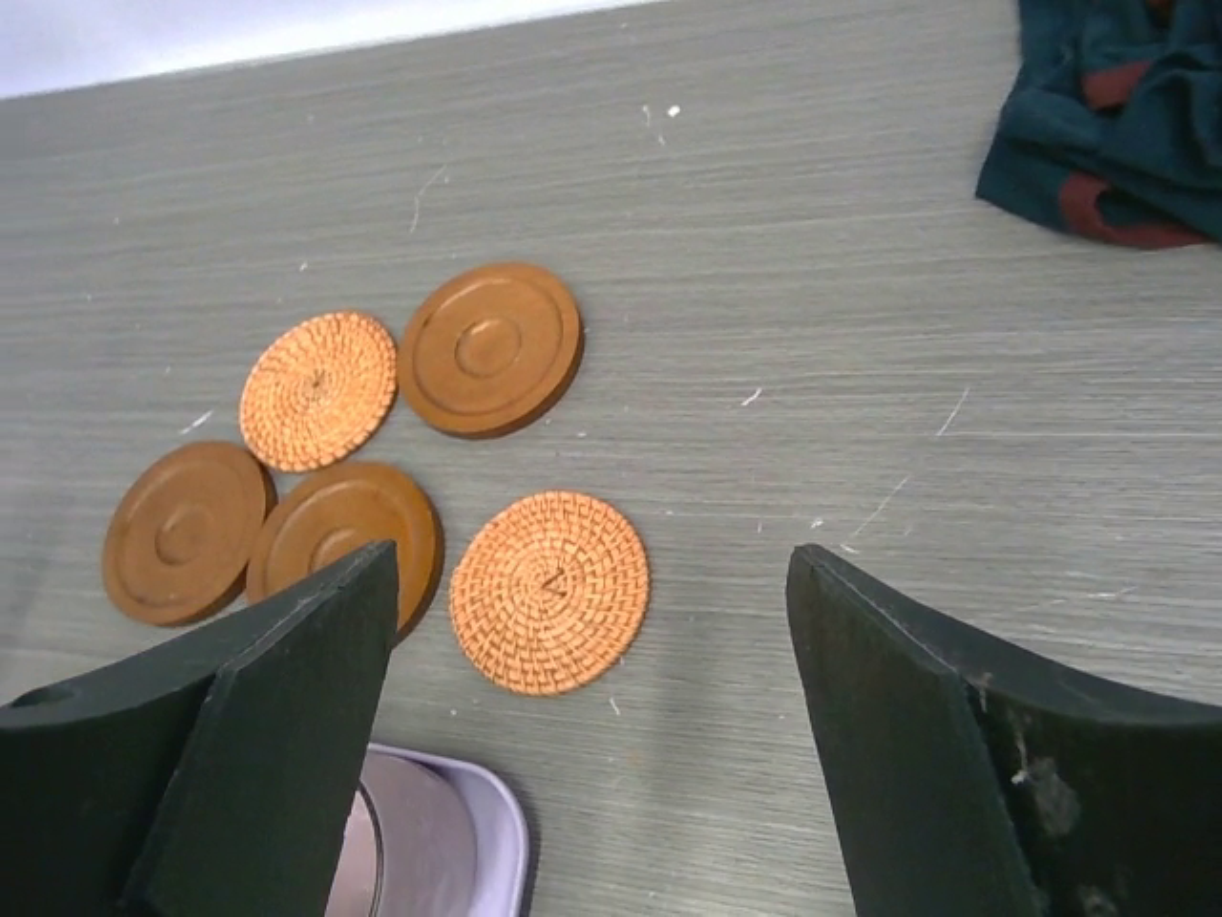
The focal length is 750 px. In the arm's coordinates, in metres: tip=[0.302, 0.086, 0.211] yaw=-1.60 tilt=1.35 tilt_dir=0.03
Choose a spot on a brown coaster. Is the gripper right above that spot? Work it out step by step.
Brown coaster: at (548, 587)
Where the gripper would land: (718, 712)
Gap right in the image ≈ -0.075 m
Gap up in the image ≈ 0.060 m
Image right, in the arm's axes = (cos(yaw), sin(yaw)) = (cos(-1.60), sin(-1.60)) = (-0.029, -1.000)
Image up, in the arm's axes = (-sin(yaw), cos(yaw)) = (1.000, -0.029)
Move = gap right × image right + gap up × image up = -0.075 × (-0.029, -1.000) + 0.060 × (1.000, -0.029) = (0.062, 0.073) m
New position = tip + move = (0.302, 0.086) + (0.062, 0.073) = (0.364, 0.159) m
Distance to move = √(0.062² + 0.073²) = 0.096 m
Lined up (within 0.02 m)? 0.096 ≥ 0.02, so no
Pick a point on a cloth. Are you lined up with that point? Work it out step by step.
Cloth: at (1104, 153)
Where the gripper would land: (718, 712)
Gap right in the image ≈ 0.193 m
Gap up in the image ≈ 0.220 m
Image right, in the arm's axes = (cos(yaw), sin(yaw)) = (cos(-1.60), sin(-1.60)) = (-0.029, -1.000)
Image up, in the arm's axes = (-sin(yaw), cos(yaw)) = (1.000, -0.029)
Move = gap right × image right + gap up × image up = 0.193 × (-0.029, -1.000) + 0.220 × (1.000, -0.029) = (0.214, -0.199) m
New position = tip + move = (0.302, 0.086) + (0.214, -0.199) = (0.516, -0.113) m
Distance to move = √(0.214² + (-0.199)²) = 0.292 m
Lined up (within 0.02 m)? 0.292 ≥ 0.02, so no
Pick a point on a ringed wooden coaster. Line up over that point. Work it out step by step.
Ringed wooden coaster: at (489, 352)
Where the gripper would land: (718, 712)
Gap right in the image ≈ -0.112 m
Gap up in the image ≈ 0.197 m
Image right, in the arm's axes = (cos(yaw), sin(yaw)) = (cos(-1.60), sin(-1.60)) = (-0.029, -1.000)
Image up, in the arm's axes = (-sin(yaw), cos(yaw)) = (1.000, -0.029)
Move = gap right × image right + gap up × image up = -0.112 × (-0.029, -1.000) + 0.197 × (1.000, -0.029) = (0.200, 0.106) m
New position = tip + move = (0.302, 0.086) + (0.200, 0.106) = (0.502, 0.192) m
Distance to move = √(0.200² + 0.106²) = 0.226 m
Lined up to begin with (within 0.02 m)? 0.226 ≥ 0.02, so no
